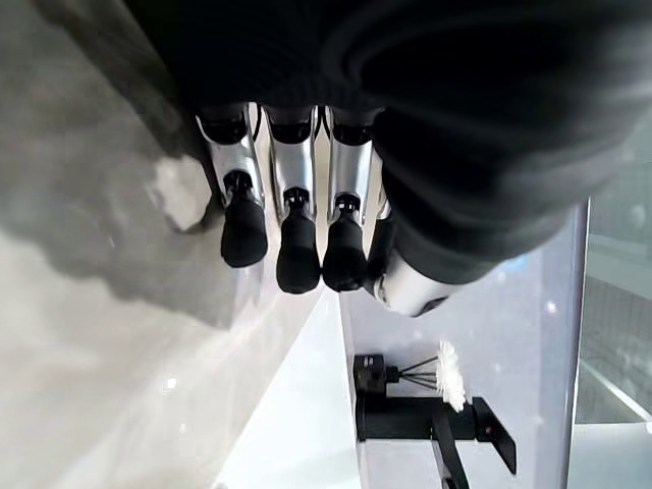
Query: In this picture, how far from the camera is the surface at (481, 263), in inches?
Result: about 2.6 in
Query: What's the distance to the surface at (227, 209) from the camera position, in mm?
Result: about 122 mm
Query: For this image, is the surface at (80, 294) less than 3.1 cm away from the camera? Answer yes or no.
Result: no
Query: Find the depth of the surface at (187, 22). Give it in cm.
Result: about 6.1 cm
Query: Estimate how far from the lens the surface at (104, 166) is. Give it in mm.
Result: about 77 mm
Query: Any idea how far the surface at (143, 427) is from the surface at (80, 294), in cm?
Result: about 4.6 cm
